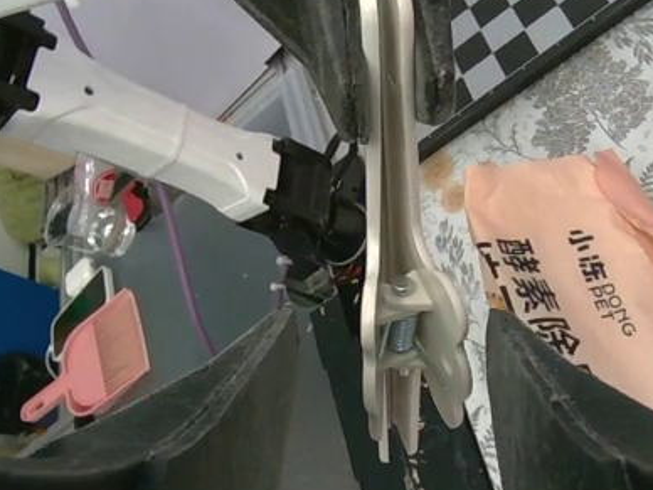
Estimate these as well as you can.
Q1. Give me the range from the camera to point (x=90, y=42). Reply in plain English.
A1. The distance between the lens and point (x=90, y=42) is 32 in.

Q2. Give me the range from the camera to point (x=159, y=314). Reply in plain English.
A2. The distance between the lens and point (x=159, y=314) is 34 in.

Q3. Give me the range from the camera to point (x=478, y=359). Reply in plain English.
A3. The distance between the lens and point (x=478, y=359) is 21 in.

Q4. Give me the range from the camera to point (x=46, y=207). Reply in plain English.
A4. The distance between the lens and point (x=46, y=207) is 44 in.

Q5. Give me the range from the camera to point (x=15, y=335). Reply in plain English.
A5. The distance between the lens and point (x=15, y=335) is 91 in.

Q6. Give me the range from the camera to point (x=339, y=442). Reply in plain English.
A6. The distance between the lens and point (x=339, y=442) is 24 in.

